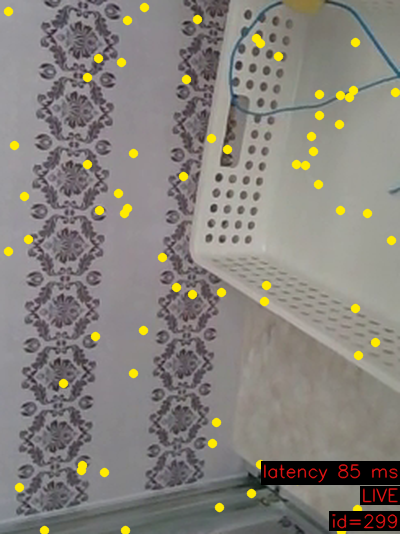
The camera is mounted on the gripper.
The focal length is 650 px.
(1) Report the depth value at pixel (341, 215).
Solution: The camera is 561 millimeters from pixel (341, 215).
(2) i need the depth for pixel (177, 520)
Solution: 654 millimeters.
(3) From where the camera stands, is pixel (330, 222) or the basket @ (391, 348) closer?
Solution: The basket @ (391, 348) is nearer the lens.
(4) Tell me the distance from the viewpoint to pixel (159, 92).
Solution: 594 millimeters, roughly.
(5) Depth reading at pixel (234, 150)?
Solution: Looks like 609 millimeters.
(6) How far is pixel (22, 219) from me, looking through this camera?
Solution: Maybe 549 millimeters.
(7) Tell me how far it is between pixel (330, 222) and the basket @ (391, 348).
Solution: About 149 millimeters.
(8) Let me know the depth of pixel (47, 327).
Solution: Maybe 578 millimeters.
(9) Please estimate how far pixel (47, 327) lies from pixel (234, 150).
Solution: Straight line: 238 millimeters.
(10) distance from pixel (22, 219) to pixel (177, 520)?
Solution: I'd say 340 millimeters.
